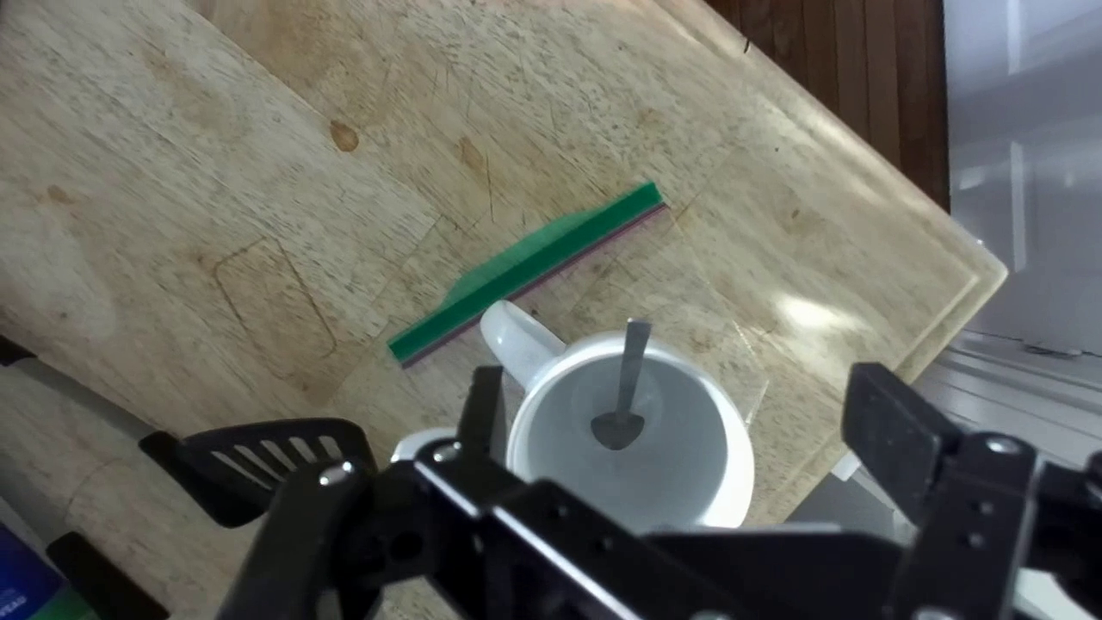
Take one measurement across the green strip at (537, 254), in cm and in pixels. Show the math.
Actual span ≈ 16.6 cm
Endpoints: (389, 347), (653, 183)
Span in the image = √((653 − 389)² + (347 − 183)²) = 311 px
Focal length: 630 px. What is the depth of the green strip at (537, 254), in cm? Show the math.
Depth = focal length × actual span ÷ span in the image = 630 × 16.6 ÷ 311 = 33.6 cm
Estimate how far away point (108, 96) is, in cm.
33.4
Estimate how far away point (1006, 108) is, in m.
1.06
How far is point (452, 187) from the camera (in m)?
0.33
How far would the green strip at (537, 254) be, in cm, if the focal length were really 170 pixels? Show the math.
Depth = focal length × actual span ÷ span in the image = 170 × 16.6 ÷ 311 = 9.1 cm
